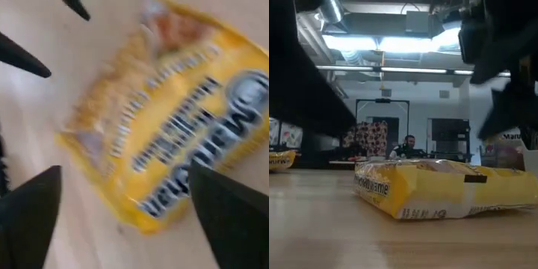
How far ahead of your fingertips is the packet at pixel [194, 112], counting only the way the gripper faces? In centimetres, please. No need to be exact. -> 3 cm
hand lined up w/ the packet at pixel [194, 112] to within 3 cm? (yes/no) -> no
